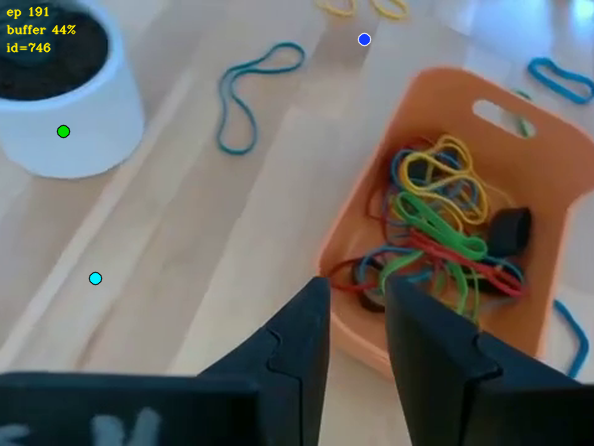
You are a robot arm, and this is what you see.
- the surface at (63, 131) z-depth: 0.242 meters
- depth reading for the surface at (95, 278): 0.257 meters
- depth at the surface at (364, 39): 0.389 meters
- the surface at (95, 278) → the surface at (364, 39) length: 0.317 meters
